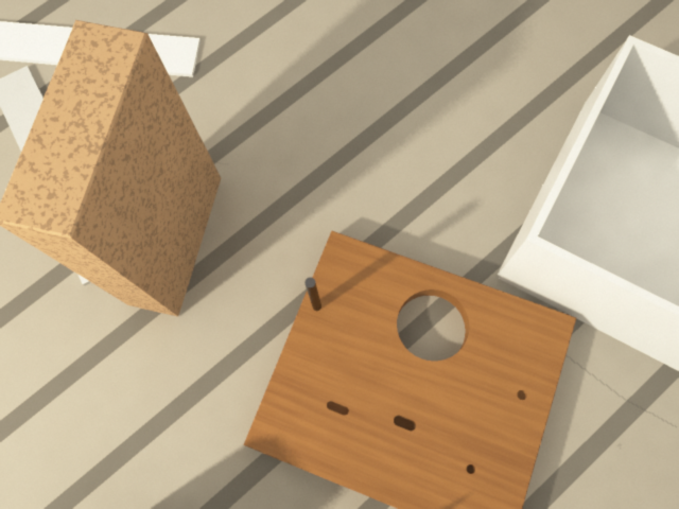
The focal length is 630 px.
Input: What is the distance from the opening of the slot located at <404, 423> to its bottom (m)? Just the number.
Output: 0.009
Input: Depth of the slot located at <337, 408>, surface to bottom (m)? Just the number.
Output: 0.005
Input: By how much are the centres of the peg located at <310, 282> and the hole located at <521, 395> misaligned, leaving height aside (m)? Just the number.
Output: 0.113
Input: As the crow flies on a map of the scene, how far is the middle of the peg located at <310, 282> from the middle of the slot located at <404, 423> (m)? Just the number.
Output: 0.074
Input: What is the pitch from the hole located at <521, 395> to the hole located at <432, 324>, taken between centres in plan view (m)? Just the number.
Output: 0.056
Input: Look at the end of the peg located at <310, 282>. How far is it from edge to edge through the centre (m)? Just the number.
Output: 0.005
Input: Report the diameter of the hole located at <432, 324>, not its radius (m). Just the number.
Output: 0.037
